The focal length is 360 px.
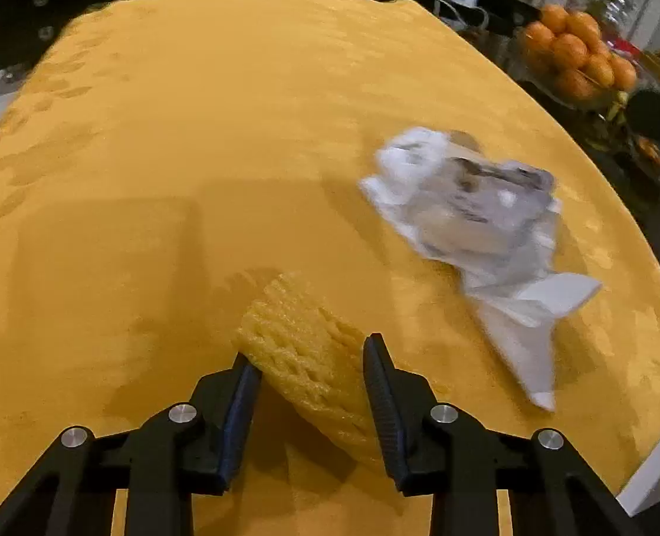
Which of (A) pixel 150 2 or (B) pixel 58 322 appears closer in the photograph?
(B) pixel 58 322

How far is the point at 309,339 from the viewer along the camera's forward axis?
0.388ft

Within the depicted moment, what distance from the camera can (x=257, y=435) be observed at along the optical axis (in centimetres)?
11.2

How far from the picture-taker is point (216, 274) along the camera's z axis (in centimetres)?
14.5

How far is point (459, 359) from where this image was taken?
14.5cm

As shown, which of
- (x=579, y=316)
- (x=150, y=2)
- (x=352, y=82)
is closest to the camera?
(x=579, y=316)

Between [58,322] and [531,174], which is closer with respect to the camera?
[58,322]

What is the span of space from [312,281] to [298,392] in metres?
0.057

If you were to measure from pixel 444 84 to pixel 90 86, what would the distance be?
0.316 m

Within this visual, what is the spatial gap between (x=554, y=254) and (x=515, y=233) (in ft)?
0.278

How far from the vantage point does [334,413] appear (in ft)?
0.335

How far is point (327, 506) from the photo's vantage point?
0.102 meters

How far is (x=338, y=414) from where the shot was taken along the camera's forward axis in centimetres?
10.2

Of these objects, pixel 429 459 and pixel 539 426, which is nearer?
pixel 429 459

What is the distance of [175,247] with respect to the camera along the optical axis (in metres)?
0.147

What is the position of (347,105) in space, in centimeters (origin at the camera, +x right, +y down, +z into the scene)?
(1.4, -11.6, 24.4)

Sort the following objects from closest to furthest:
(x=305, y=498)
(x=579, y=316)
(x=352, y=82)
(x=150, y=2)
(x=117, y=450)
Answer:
(x=117, y=450)
(x=305, y=498)
(x=579, y=316)
(x=352, y=82)
(x=150, y=2)

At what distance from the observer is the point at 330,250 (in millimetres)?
164

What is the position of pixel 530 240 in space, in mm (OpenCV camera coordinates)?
(89, -12, 144)

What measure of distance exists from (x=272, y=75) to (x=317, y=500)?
0.276 meters

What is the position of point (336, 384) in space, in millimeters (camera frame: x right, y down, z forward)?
(2, 36, 108)

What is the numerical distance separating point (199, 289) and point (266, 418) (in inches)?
2.27

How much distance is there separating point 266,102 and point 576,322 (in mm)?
239
